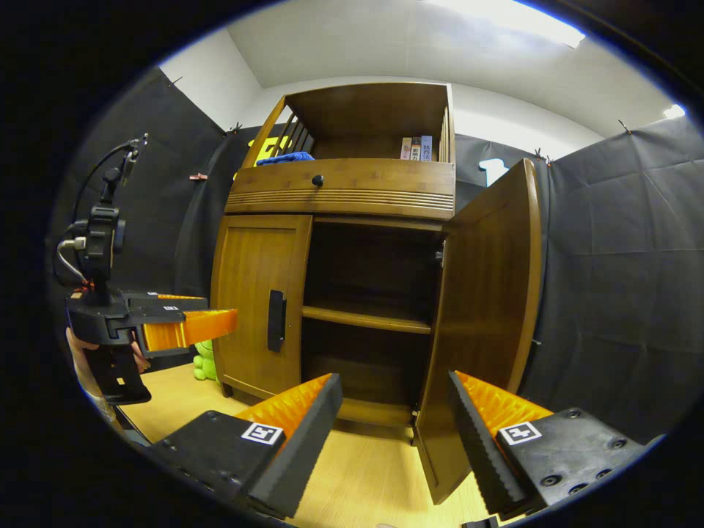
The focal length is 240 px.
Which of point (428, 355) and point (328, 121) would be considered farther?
point (328, 121)

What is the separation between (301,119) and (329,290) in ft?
2.762

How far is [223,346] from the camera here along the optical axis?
53.3 centimetres

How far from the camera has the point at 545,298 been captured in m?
0.848

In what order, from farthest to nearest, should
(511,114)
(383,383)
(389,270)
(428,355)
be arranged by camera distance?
(511,114) > (389,270) > (383,383) > (428,355)

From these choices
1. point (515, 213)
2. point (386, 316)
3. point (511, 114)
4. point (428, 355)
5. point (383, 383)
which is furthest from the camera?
point (511, 114)

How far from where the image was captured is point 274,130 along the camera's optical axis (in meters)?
1.143

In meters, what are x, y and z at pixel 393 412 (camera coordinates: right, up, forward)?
(0.090, -0.446, 0.501)

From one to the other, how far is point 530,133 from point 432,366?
170.2 centimetres

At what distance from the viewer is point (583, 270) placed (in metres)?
0.627

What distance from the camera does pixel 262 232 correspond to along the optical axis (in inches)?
20.55

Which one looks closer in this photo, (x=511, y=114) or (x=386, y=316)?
(x=386, y=316)

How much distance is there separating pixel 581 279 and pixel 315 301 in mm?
1053

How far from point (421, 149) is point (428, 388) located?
0.779 m

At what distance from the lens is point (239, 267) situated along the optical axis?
0.530 m

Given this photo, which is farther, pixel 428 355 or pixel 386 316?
pixel 386 316

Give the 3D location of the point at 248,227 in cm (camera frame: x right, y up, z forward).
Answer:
(-25.7, 10.0, 53.2)

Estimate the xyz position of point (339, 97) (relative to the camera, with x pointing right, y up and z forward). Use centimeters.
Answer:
(-8.5, 69.9, 66.8)

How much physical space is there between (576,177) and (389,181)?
1.035 m

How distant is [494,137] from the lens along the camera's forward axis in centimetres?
102.3

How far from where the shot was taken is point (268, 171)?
1.811 ft

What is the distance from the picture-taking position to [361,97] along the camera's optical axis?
0.659 metres

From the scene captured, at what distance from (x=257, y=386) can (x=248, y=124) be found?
172.9 centimetres
